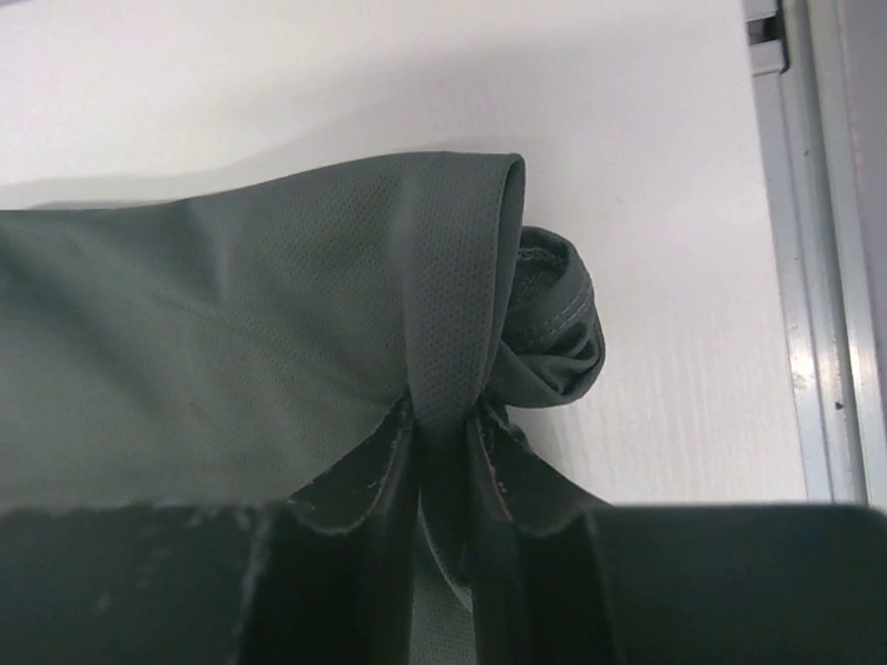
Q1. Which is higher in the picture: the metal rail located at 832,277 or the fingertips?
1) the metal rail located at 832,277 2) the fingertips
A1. 1) the metal rail located at 832,277

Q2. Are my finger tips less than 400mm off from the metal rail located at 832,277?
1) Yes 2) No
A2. 1) Yes

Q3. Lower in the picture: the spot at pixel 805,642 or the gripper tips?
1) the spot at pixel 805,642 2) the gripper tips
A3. 1) the spot at pixel 805,642

